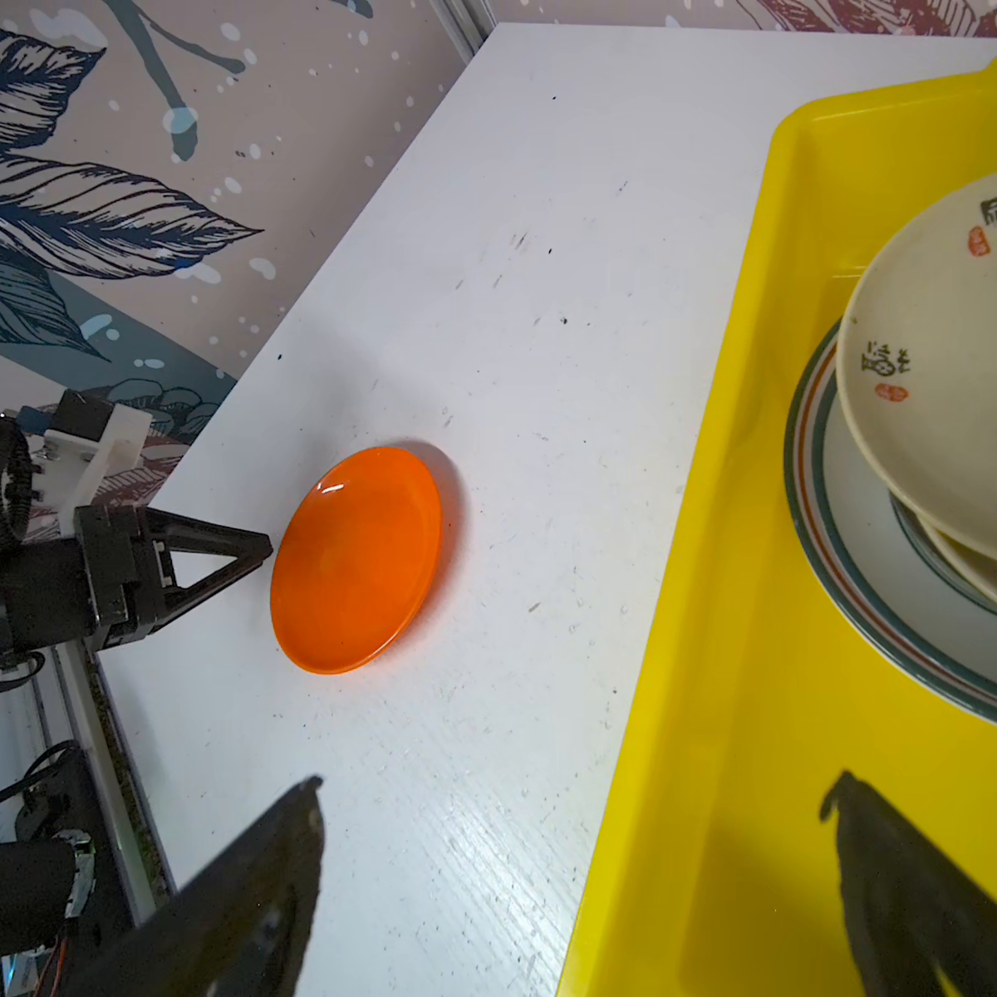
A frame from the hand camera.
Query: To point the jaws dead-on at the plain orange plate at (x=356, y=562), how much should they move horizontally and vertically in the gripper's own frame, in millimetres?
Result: 159 millimetres left, 139 millimetres down.
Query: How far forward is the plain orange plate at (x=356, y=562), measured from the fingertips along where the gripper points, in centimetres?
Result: 28.1 centimetres.
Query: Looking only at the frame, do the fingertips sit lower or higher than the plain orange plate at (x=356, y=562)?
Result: Lower.
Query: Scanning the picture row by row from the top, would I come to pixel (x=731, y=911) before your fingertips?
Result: No.
